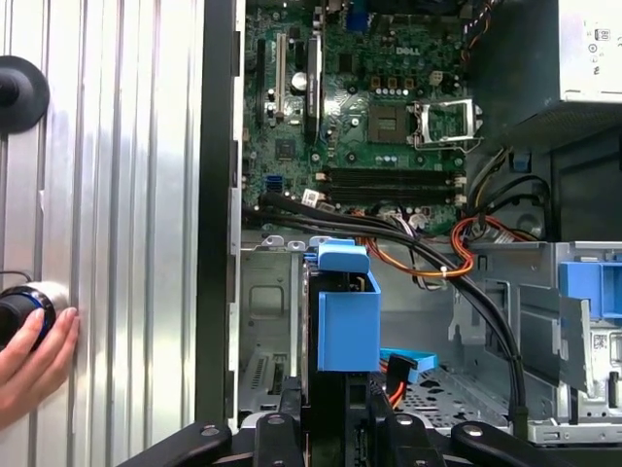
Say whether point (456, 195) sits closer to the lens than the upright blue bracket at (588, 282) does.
nope

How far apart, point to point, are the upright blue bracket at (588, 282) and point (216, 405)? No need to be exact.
The distance is about 27 centimetres.

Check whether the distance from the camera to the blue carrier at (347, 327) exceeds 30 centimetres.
nope

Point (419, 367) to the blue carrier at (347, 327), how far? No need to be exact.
That's roughly 14 centimetres.

